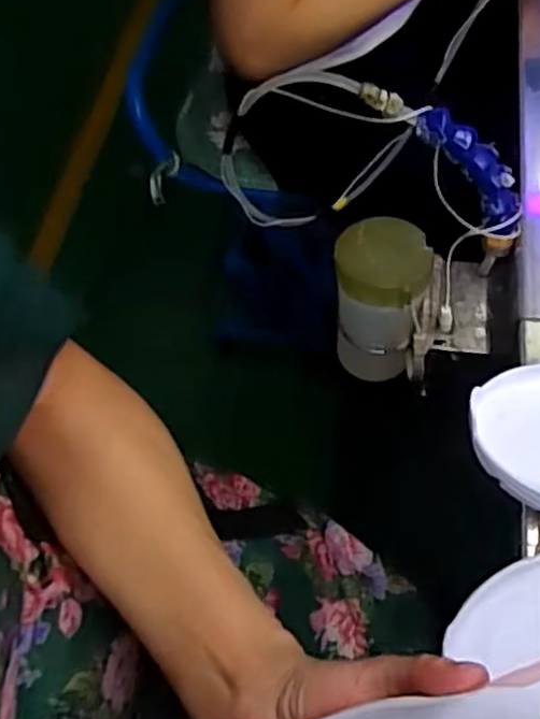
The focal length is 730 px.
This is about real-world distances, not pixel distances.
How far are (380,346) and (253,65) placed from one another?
25.9cm

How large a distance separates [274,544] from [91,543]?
0.155 meters

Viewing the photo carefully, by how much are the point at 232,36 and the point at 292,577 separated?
419 mm

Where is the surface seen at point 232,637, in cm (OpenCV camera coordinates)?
(-1.3, 12.8, 36.1)

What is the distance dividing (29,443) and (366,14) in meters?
0.434

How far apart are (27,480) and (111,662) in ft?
0.343

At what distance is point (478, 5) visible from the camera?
0.632 meters

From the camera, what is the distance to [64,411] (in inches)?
16.35

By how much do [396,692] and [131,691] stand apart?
0.182 meters

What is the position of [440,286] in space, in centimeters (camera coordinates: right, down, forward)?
(13.7, -5.9, 55.7)

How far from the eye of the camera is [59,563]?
415 mm

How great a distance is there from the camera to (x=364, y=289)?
1.664 ft

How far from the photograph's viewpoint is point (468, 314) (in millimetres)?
542

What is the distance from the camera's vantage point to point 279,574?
0.496 meters

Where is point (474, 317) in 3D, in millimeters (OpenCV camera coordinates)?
(160, -34, 539)

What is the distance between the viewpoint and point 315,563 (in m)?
0.516

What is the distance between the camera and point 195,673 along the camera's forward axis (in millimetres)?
362

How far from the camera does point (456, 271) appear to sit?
21.98 inches
